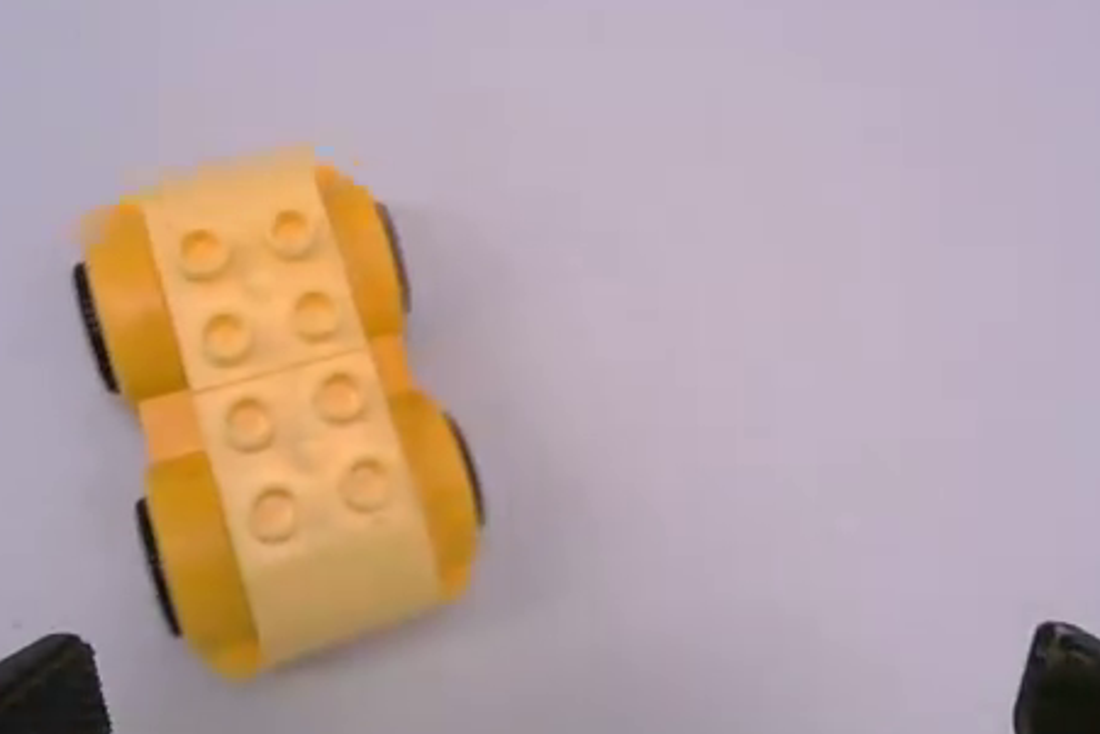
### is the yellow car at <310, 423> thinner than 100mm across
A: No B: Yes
B

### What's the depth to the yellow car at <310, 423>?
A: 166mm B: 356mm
A

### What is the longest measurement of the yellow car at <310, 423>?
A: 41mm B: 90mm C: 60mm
B

